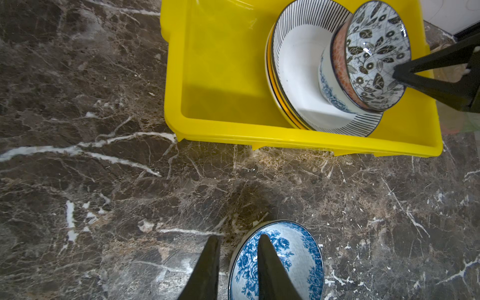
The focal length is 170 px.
Getting the yellow plastic bin near 220,77 to the black-white leaf bowl near 374,52 means moving it which way on screen, right or left?
=> Right
Which sideways move, left or right, lines the gripper up with the blue-floral bowl near 330,88?
=> Right
